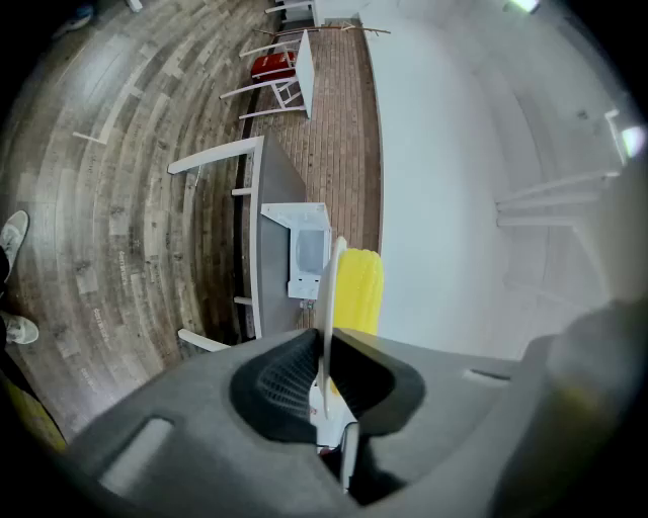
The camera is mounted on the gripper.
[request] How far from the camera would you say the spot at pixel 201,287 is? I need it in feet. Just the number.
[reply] 3.3
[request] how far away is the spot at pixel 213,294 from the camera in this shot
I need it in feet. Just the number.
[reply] 3.6
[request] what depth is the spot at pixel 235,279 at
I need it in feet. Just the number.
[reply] 4.7
